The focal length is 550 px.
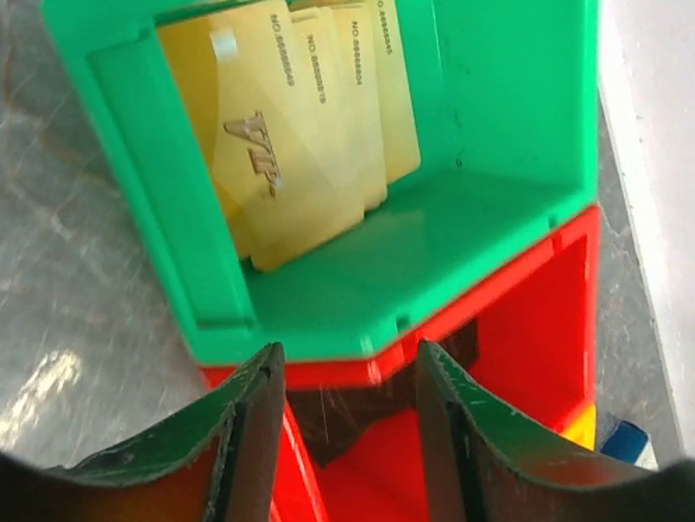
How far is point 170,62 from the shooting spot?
0.611 ft

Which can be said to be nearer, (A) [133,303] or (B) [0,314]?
(B) [0,314]

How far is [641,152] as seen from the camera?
1.400 ft

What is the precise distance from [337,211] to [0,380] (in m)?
0.140

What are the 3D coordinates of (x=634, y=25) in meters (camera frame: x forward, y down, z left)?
(0.354, -0.152, -0.185)

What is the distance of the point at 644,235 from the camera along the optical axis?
47.9 cm

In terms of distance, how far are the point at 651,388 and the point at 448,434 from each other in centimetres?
60.1

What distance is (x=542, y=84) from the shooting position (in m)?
0.229

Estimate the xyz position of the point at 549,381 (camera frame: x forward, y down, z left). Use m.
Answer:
(0.298, 0.067, -0.112)

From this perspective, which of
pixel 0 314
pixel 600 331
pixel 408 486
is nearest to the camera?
pixel 0 314

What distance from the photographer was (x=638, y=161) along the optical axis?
1.412 ft

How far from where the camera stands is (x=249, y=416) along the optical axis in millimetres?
94

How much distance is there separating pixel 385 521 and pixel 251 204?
157mm

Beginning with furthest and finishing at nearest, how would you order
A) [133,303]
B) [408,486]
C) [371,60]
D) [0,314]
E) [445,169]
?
1. [445,169]
2. [408,486]
3. [371,60]
4. [133,303]
5. [0,314]

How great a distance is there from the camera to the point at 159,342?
0.218 metres

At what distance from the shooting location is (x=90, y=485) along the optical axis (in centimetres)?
4.2

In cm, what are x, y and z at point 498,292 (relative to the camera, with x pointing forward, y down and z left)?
(21.5, 1.2, -6.0)

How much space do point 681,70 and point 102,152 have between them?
358 mm

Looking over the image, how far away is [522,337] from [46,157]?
0.243 meters

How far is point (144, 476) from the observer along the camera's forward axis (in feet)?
0.195

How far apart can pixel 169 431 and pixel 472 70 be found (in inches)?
8.50

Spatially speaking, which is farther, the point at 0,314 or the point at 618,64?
the point at 618,64

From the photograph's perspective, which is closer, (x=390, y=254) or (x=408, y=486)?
(x=390, y=254)
